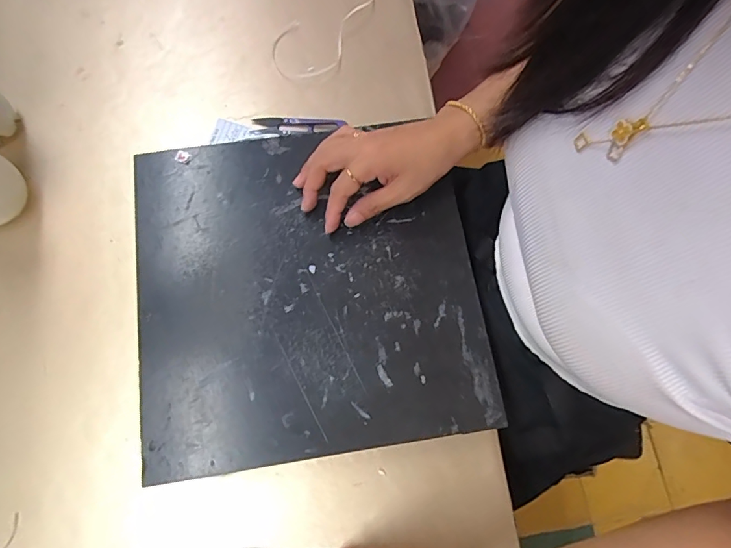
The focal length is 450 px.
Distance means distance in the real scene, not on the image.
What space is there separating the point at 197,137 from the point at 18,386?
0.287 metres

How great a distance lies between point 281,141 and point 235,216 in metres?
0.091

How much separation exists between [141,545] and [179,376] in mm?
137

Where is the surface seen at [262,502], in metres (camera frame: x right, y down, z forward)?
(-0.087, 0.193, 0.377)

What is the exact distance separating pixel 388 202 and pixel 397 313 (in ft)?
0.327

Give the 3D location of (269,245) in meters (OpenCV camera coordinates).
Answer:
(-0.089, -0.026, 0.415)

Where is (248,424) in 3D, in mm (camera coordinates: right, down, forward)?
(-97, 125, 371)

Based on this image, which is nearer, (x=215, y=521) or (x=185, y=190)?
(x=215, y=521)

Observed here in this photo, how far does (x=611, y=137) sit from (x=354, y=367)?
0.257 m

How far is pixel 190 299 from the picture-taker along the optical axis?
0.396m

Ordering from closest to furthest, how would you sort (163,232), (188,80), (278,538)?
(278,538) → (163,232) → (188,80)

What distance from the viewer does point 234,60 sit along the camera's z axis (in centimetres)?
49.8

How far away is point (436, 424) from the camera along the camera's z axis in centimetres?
37.8

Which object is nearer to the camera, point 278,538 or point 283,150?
point 278,538

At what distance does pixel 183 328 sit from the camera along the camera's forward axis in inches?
15.31

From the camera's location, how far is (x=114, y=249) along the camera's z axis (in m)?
0.433

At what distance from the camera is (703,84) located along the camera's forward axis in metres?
0.191

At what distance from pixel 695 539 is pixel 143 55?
0.649 m

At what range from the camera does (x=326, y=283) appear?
407mm

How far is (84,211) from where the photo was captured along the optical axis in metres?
0.443

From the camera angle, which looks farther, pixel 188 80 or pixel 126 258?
pixel 188 80

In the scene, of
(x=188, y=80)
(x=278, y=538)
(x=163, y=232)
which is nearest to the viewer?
(x=278, y=538)

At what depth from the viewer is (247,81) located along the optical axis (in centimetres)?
49.1
